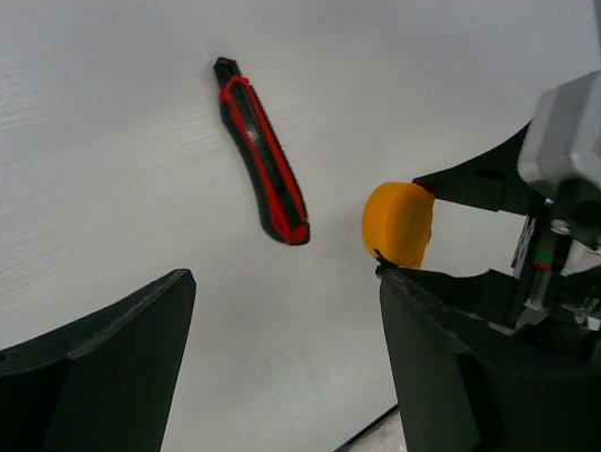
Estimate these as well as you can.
### which of pixel x=312, y=6 and pixel x=518, y=184 does the camera see from farther away
Comparing how far pixel x=312, y=6 and pixel x=518, y=184 are from the camera, the farther is pixel x=312, y=6.

### Would you say pixel x=419, y=362 lies more than 4 centimeters from where the camera is? Answer yes or no.
Yes.

### Say the depth of pixel x=570, y=101. (in centimeters)
The camera is separated from pixel x=570, y=101 by 15.2 centimeters.

### Distance from pixel x=312, y=6 to pixel x=570, y=101? (in centimeters)
Pixel x=570, y=101 and pixel x=312, y=6 are 27.8 centimeters apart.

### Let me know the depth of pixel x=282, y=146. (in centimeters)
Along the camera's viewing axis, pixel x=282, y=146 is 36.9 centimeters out.

### i need the depth for pixel x=595, y=105
(in centimeters)
Pixel x=595, y=105 appears at a camera distance of 14.2 centimeters.

### Let me know the depth of pixel x=5, y=217. (in centimeters)
The scene depth at pixel x=5, y=217 is 27.7 centimeters.

